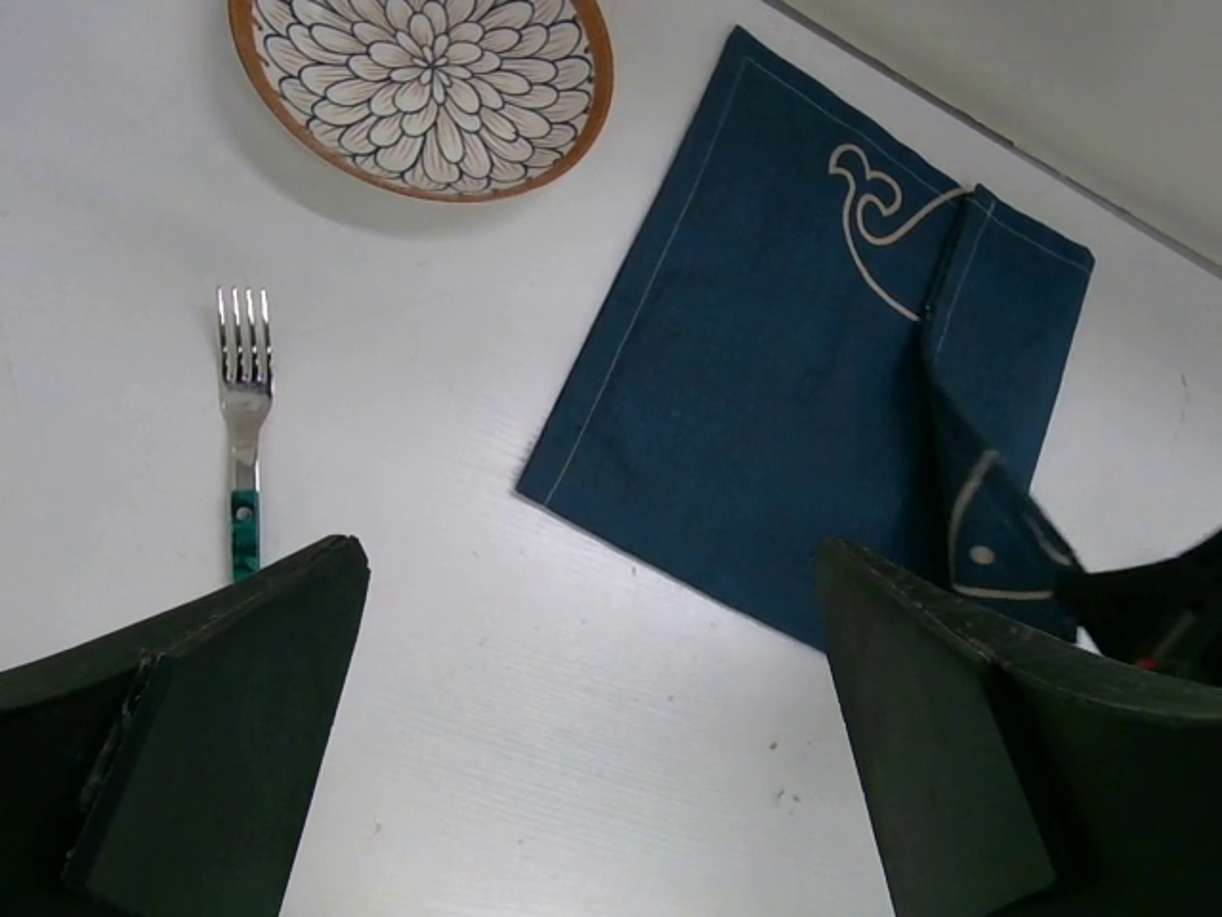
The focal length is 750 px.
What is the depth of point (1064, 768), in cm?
6.7
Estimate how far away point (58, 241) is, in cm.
35.7
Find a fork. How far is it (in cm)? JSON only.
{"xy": [243, 325], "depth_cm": 37.5}
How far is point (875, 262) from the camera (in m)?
0.52
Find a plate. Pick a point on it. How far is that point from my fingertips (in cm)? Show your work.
Where the fingertips would meet: pixel (586, 550), depth ≈ 14.9 cm
Plate: pixel (440, 100), depth ≈ 42.6 cm
Forward = object depth − fingertip depth = 42.6 − 14.9 = 27.7 cm
Right of the fingertips ≈ -9.5 cm
Down from the fingertips ≈ -22.8 cm
Total distance = √(forward² + right² + down²) = √(27.7² + (-9.5)² + (-22.8)²) = 37.1 cm
